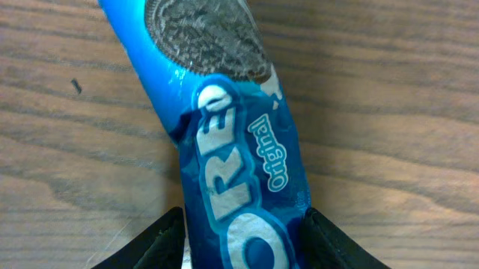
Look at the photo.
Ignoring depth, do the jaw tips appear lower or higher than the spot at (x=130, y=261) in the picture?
Higher
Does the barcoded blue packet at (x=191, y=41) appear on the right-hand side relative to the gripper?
No
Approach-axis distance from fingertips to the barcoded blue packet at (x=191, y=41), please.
About 8 mm
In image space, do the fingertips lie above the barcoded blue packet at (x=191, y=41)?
No
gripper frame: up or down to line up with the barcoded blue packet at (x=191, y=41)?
Up
